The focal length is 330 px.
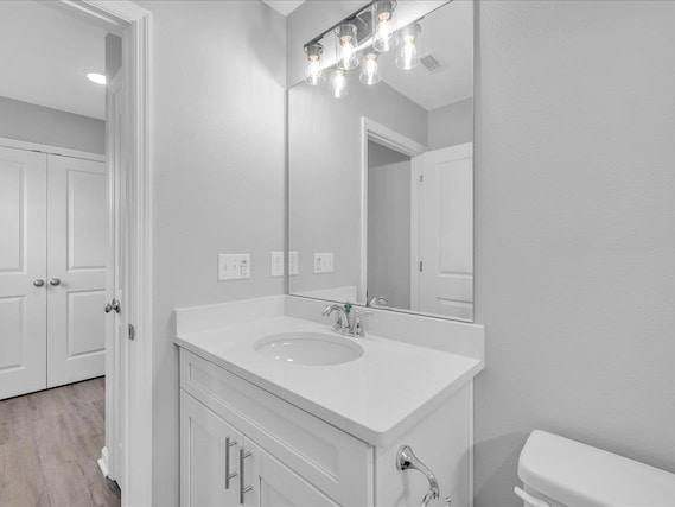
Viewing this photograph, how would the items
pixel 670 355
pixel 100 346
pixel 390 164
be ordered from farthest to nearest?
pixel 100 346 → pixel 390 164 → pixel 670 355

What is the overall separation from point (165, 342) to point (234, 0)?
1513 mm

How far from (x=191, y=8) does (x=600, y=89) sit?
4.80 feet

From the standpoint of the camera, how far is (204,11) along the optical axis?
1.35m

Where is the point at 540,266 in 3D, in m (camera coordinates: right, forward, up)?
(0.57, 0.96, -0.04)

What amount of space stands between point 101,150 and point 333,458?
3524 millimetres

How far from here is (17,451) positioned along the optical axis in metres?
1.86

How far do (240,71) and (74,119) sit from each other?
244 cm

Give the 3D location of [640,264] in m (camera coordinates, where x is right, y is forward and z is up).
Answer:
(0.73, 0.83, -0.03)

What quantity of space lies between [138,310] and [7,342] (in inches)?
95.8

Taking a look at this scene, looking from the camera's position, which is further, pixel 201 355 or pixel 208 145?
pixel 208 145

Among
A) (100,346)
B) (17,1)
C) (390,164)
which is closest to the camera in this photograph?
(390,164)

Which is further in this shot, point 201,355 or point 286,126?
point 286,126

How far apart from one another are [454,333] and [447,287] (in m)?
0.15

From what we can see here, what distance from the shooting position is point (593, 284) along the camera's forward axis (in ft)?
2.91

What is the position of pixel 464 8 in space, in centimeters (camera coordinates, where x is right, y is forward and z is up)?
(41, 109, 80)

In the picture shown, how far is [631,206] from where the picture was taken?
32.9 inches

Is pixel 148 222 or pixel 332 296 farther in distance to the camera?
pixel 332 296

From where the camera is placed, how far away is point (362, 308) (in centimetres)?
137

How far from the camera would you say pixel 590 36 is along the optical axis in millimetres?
893

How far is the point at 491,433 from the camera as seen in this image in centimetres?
104

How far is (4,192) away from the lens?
2486 millimetres

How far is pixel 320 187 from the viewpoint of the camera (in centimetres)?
161
